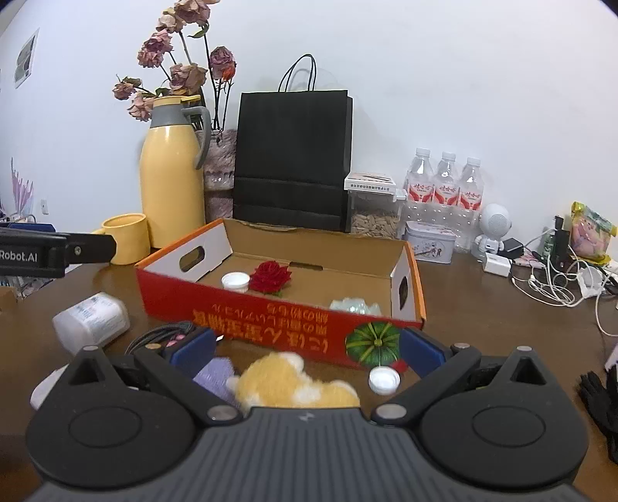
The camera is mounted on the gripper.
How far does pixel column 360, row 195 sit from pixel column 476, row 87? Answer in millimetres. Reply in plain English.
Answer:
The segment joining pixel column 476, row 87 and pixel column 360, row 195 has a length of 405 mm.
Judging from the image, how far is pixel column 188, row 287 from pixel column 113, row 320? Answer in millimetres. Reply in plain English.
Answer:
The distance of pixel column 188, row 287 from pixel column 113, row 320 is about 105 mm.
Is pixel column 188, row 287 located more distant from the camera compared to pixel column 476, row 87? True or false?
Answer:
false
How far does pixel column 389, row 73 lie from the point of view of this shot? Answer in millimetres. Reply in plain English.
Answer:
The camera's distance to pixel column 389, row 73 comes out to 551 mm.
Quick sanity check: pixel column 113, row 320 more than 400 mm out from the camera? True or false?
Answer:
false
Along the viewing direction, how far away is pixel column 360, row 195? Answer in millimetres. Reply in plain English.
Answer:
The picture puts pixel column 360, row 195 at a depth of 542 mm.
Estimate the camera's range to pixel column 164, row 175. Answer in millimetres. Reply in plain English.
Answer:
Looking through the camera, pixel column 164, row 175 is about 487 mm away.
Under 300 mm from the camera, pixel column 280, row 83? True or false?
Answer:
false
